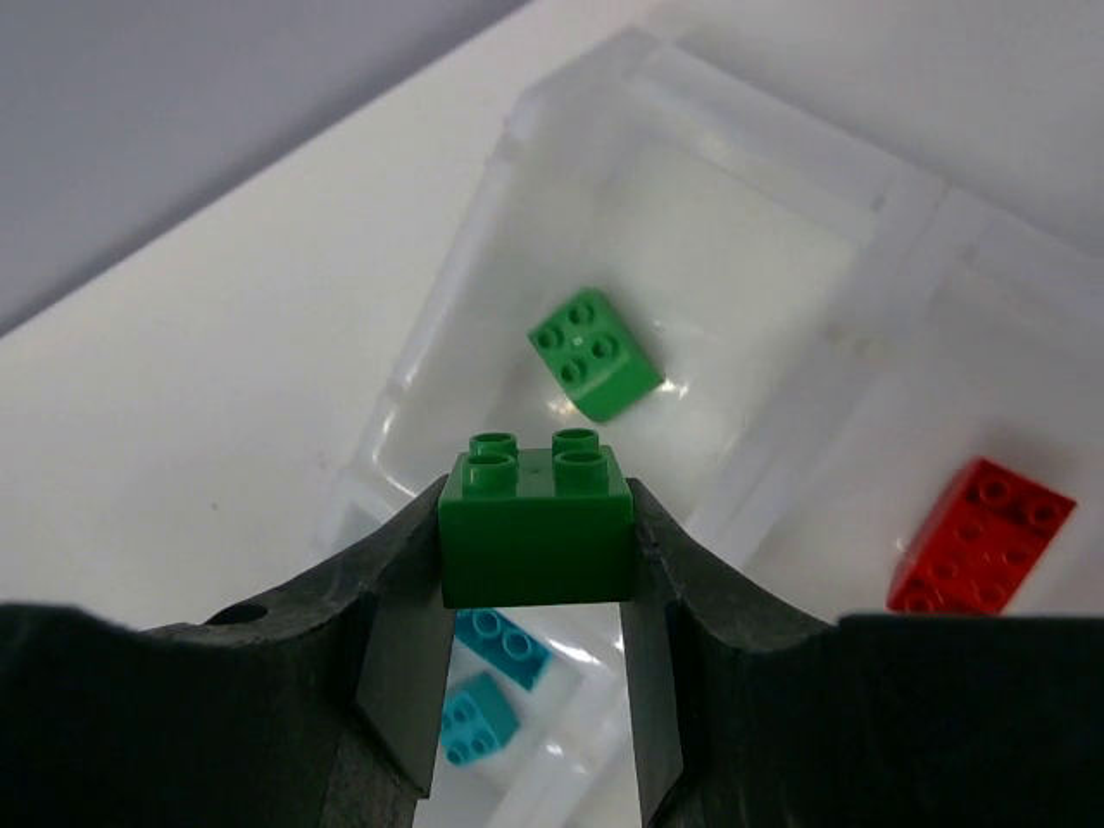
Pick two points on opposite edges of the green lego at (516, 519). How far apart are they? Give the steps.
True span ≈ 3.4 cm
Opposite edges: (439, 523), (633, 514)
Span in the image = √((633 - 439)² + (523 - 514)²) = 194 px
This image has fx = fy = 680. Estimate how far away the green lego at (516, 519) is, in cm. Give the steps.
Depth = focal length × true span / span in the image = 680 × 3.4 / 194 = 11.9 cm
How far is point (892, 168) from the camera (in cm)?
21.6
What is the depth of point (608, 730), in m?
0.21
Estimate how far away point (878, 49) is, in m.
0.23
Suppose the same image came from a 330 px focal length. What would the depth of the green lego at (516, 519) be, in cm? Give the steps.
Depth = focal length × true span / span in the image = 330 × 3.4 / 194 = 5.8 cm
